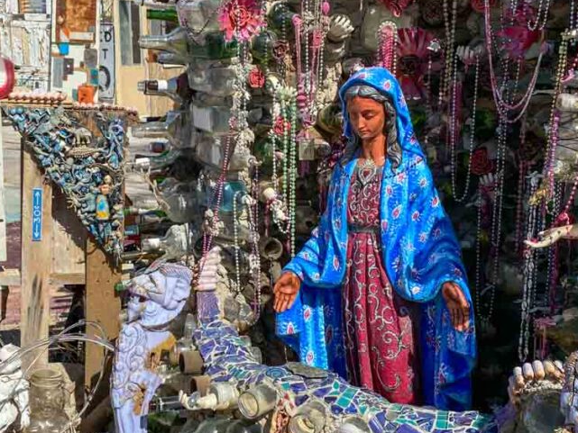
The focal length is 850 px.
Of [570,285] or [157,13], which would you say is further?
[157,13]

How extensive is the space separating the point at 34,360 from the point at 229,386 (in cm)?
193

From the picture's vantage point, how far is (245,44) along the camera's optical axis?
4.98 meters

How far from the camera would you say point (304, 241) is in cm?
553

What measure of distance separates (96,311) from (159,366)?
3.50 ft

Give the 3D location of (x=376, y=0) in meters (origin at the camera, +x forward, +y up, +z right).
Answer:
(5.12, 1.28, 0.51)

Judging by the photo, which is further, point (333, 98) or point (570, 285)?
point (333, 98)

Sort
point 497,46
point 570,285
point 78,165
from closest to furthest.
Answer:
point 570,285
point 497,46
point 78,165

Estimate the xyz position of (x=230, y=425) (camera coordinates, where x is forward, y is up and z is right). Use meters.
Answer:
(4.54, -1.12, -0.31)

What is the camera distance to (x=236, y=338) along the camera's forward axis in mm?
5038

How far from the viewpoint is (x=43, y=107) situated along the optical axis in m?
5.78

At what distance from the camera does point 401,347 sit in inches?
182

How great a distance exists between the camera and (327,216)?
4.77 m

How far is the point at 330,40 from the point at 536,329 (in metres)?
2.07

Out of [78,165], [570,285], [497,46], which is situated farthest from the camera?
[78,165]

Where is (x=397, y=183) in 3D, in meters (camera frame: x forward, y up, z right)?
(4.53, 0.17, 0.56)

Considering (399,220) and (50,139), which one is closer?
(399,220)

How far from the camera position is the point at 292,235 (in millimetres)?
5231

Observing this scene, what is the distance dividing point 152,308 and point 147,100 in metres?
15.9

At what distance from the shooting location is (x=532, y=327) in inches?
188

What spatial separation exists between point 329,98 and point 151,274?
154cm

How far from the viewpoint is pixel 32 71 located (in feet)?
67.9

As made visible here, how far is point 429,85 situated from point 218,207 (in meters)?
1.49
